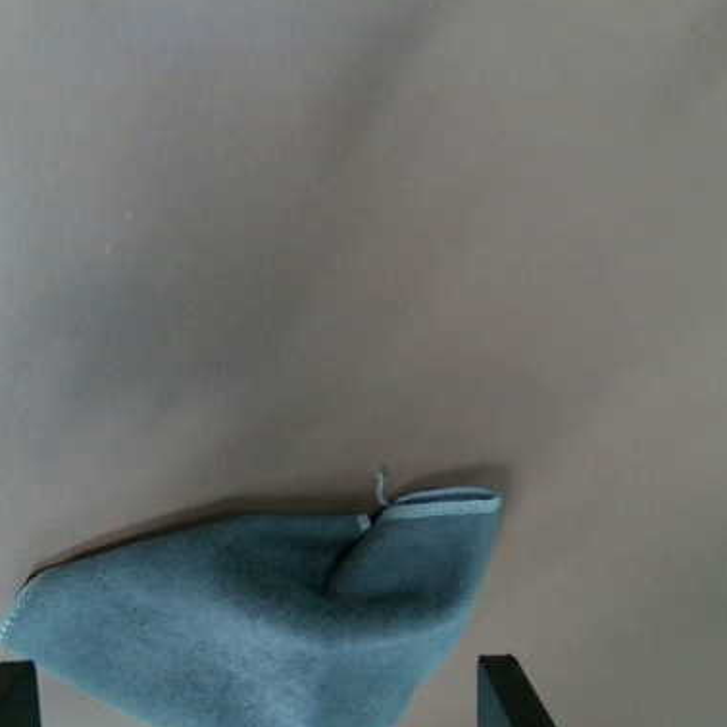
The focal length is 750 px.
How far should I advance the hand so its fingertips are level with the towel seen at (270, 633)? 5.4 in
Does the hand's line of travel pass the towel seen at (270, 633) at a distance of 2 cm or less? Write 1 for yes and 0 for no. 0
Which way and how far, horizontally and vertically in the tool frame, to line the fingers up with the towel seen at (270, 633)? left: 0.2 in; down: 2.2 in
